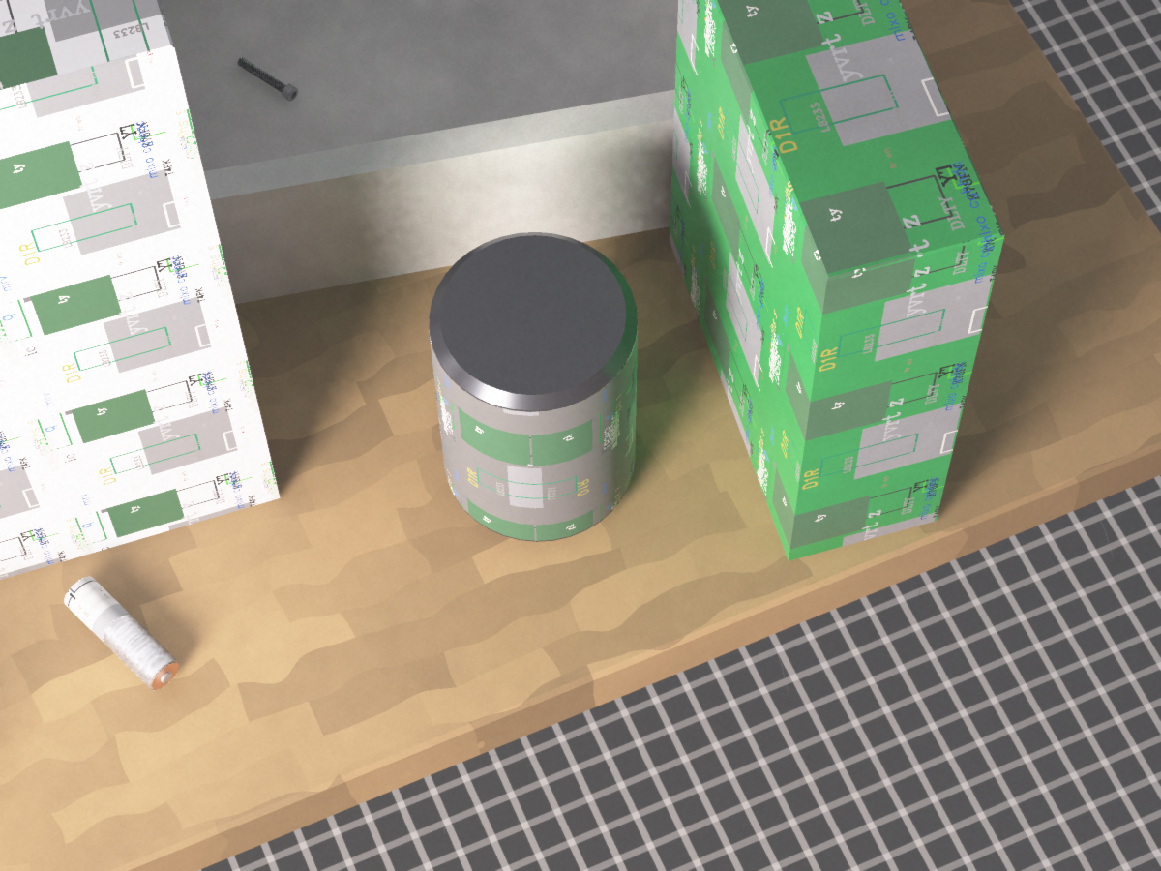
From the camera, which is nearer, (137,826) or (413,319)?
(137,826)

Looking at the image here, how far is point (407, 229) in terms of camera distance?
1.045 meters

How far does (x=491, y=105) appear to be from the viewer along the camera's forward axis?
3.637ft

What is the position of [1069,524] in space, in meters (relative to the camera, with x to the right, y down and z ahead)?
(0.384, 0.069, 2.075)

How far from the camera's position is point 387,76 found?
1116mm

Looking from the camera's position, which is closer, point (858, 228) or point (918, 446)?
point (858, 228)

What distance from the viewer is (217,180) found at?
1.005 metres

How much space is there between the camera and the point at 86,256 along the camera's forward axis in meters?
0.847

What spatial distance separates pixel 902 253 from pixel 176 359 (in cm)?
25.6

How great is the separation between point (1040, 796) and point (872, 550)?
1.008 meters

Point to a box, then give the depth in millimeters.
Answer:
(830,255), 836 millimeters

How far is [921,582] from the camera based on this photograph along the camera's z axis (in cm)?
205.1

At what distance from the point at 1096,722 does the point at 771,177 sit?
47.57 inches

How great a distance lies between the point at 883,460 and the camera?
956 millimetres

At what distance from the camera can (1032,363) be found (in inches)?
41.32

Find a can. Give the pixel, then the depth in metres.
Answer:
[536,384], 0.920 metres

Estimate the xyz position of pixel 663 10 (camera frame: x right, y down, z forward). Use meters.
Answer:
(0.035, -0.182, 1.132)

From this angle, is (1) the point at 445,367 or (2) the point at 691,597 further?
(2) the point at 691,597

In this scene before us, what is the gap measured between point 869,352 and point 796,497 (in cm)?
9.7
